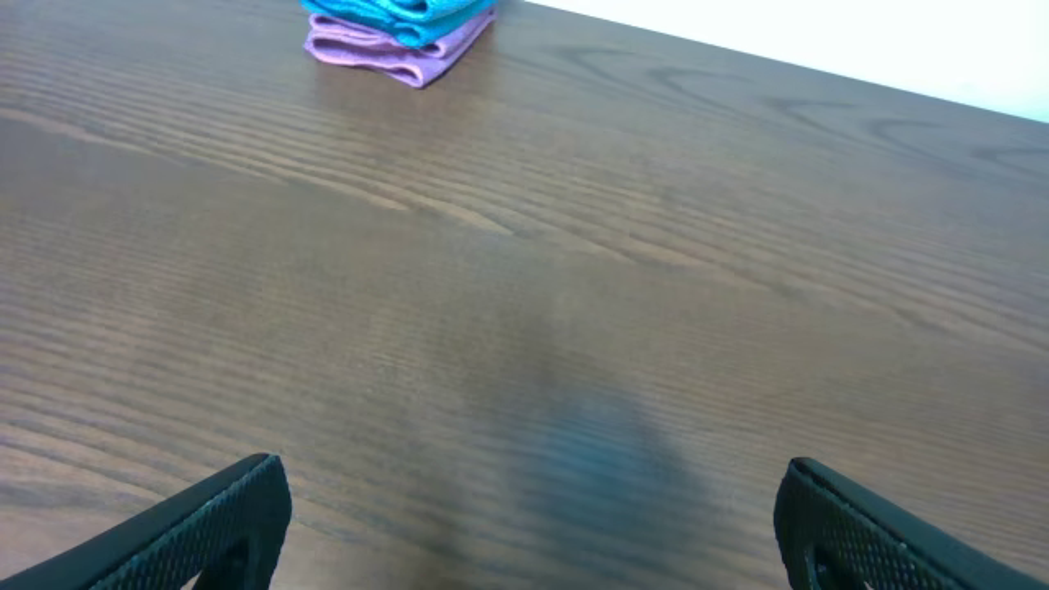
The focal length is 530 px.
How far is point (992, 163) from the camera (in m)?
0.48
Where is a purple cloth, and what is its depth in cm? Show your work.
Position in the image: (345, 43)
Edges: (310, 52), (468, 47)
Size in pixels = √((468 − 310)² + (52 − 47)²) = 158 px
Real size ≈ 12.5 cm
Distance from the camera = focal length × real size / size in pixels = 530 × 12.5 / 158 = 41.9 cm
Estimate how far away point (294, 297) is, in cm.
26.6
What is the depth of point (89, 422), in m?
0.21
